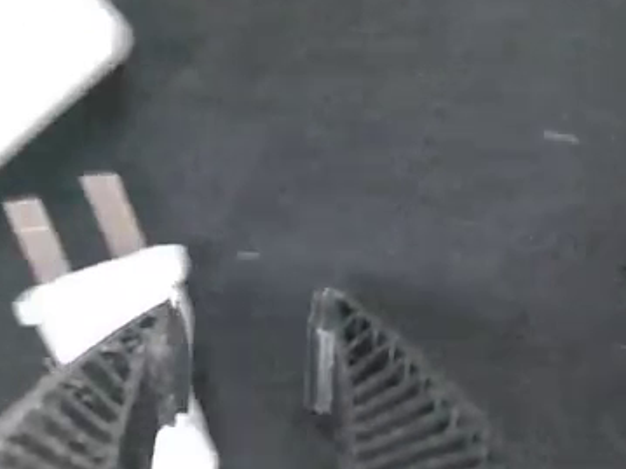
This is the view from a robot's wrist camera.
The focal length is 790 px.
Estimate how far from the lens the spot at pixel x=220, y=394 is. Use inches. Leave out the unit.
5.4
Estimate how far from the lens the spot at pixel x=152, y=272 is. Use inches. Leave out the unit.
4.8
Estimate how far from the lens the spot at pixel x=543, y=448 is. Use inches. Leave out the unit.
5.6
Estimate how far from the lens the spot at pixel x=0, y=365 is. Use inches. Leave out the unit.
5.2
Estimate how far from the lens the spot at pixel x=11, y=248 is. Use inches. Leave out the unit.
5.0
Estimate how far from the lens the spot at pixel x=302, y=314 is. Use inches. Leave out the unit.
5.3
